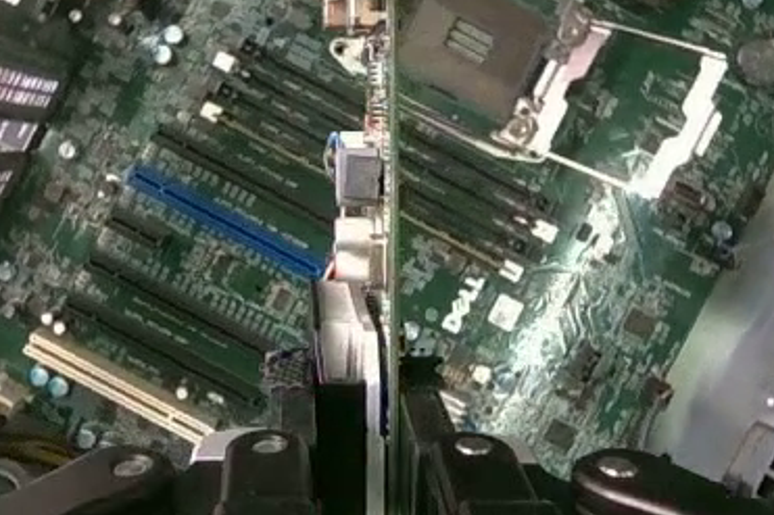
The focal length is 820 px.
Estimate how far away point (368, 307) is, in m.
0.154
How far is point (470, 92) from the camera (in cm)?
34.9
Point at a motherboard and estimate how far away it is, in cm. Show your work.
Position in the image: (134, 303)
Endpoints: (80, 37), (701, 305)
Apparent size = sqrt((701 - 80)^2 + (305 - 37)^2) = 676 px
True size: about 29.0 cm
Distance = focal length * true size / apparent size = 820 * 29.0 / 676 = 35.2 cm
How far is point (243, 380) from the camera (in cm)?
34.9
